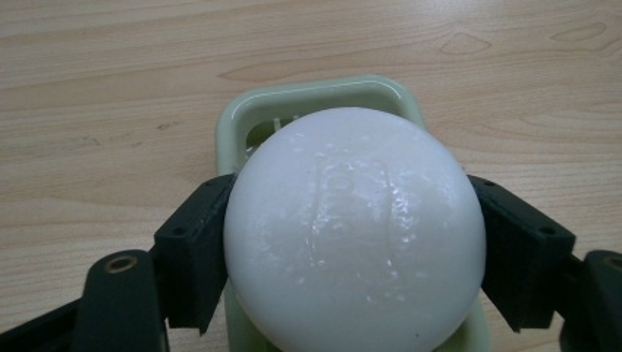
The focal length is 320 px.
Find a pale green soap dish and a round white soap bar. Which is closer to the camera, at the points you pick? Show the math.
Pale green soap dish: pixel (266, 107), depth ≈ 13.5 cm
Round white soap bar: pixel (355, 238), depth ≈ 6.7 cm
Compare the depths: 6.7 < 13.5
Closer: round white soap bar
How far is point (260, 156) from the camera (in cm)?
8.0
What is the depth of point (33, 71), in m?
0.17
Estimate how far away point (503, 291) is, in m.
0.07
